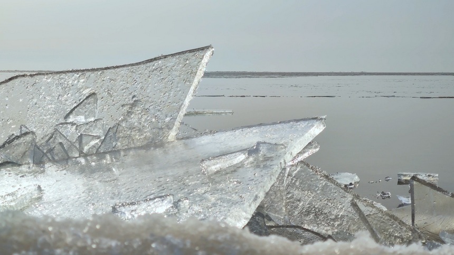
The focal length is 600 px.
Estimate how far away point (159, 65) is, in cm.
173.8
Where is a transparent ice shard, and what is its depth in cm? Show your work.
Pixel: (329, 207)
Edges: (270, 188), (422, 239)
Apparent size = √((422 − 270)² + (239 − 188)²) = 160 px
Physical size ≈ 43.0 cm
Distance = focal length × physical size ÷ apparent size = 600 × 43.0 ÷ 160 = 161.2 cm
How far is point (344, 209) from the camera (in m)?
1.61
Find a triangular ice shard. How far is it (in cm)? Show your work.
Pixel: (62, 146)
Edges: (49, 137), (77, 156)
Apparent size = √((77 − 49)² + (156 − 137)²) = 34 px
Physical size ≈ 9.2 cm
Distance = focal length × physical size ÷ apparent size = 600 × 9.2 ÷ 34 = 162.4 cm
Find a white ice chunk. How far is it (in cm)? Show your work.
Pixel: (345, 178)
Edges: (329, 175), (359, 179)
Apparent size = √((359 − 329)² + (179 − 175)²) = 30 px
Physical size ≈ 12.0 cm
Distance = focal length × physical size ÷ apparent size = 600 × 12.0 ÷ 30 = 240.0 cm
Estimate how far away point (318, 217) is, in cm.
161.7
